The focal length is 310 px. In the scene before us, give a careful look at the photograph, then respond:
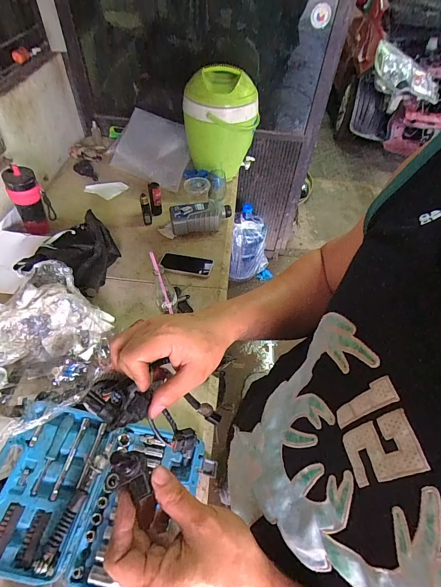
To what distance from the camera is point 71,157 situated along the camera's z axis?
1351 millimetres

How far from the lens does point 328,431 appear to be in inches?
10.79

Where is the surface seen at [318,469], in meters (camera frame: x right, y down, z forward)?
(0.086, 0.154, 0.276)

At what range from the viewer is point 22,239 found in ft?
3.17

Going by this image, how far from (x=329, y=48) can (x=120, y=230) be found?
1125mm

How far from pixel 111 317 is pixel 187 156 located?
869 mm

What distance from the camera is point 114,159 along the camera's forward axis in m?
1.37

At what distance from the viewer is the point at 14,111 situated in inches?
42.53

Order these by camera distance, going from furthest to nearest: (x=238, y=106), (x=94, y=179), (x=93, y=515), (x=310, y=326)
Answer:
1. (x=94, y=179)
2. (x=238, y=106)
3. (x=93, y=515)
4. (x=310, y=326)

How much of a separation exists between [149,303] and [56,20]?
117.7 cm

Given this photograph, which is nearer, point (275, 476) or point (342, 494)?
point (342, 494)

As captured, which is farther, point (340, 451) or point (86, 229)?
point (86, 229)

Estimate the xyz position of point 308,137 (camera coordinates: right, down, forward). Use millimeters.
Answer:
(453, -802, 1616)

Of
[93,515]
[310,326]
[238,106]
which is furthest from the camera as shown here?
[238,106]

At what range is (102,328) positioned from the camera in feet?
2.62

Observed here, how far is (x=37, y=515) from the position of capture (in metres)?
0.58

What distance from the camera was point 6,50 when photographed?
1.11 metres

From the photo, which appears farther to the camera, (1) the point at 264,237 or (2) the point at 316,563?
(1) the point at 264,237

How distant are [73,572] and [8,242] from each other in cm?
84.8

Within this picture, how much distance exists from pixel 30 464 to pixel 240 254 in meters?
1.38

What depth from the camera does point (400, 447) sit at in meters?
0.20

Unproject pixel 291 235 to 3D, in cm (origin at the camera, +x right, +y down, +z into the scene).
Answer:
(48.9, -40.1, 217.9)

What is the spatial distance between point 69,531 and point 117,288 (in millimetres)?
590
